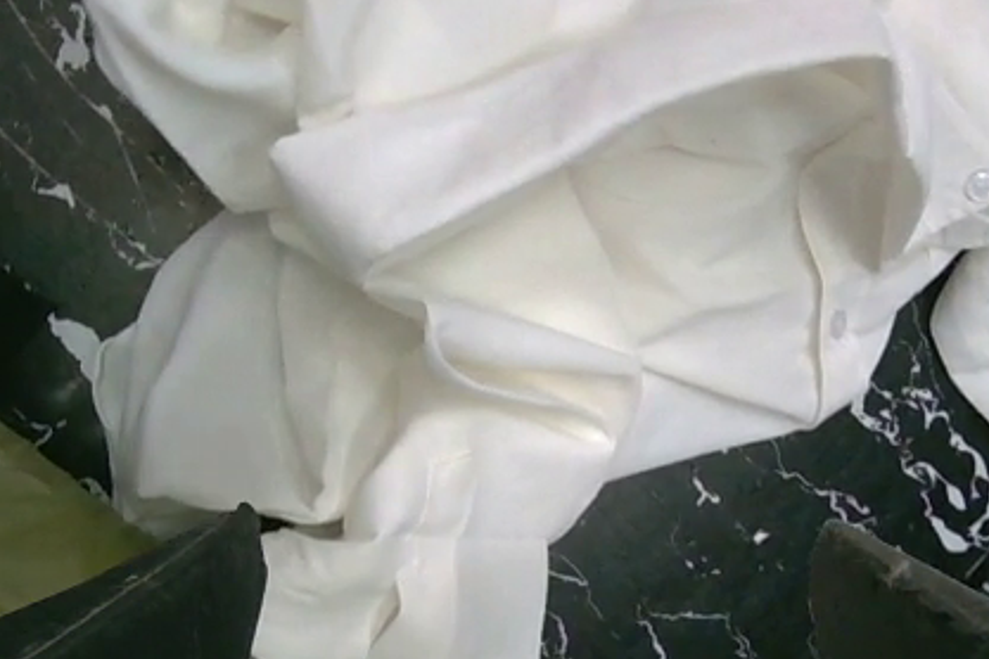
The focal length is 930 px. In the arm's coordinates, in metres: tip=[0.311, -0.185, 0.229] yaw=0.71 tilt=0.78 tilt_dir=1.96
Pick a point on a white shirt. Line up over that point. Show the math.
White shirt: at (589, 141)
Spot straight below the gripper: (395, 410)
Gap right in the image ≈ 0.039 m
Gap up in the image ≈ 0.075 m
Image right, in the arm's axes = (cos(yaw), sin(yaw)) = (cos(0.71), sin(0.71)) = (0.758, 0.652)
Image up, in the arm's axes = (-sin(yaw), cos(yaw)) = (-0.652, 0.758)
Move = gap right × image right + gap up × image up = 0.039 × (0.758, 0.652) + 0.075 × (-0.652, 0.758) = (-0.019, 0.082) m
Target = tip + move = (0.311, -0.185) + (-0.019, 0.082) = (0.292, -0.103) m
Length of the move = √((-0.019)² + 0.082²) = 0.084 m
Lined up before moving (within 0.02 m)? 0.084 ≥ 0.02, so no
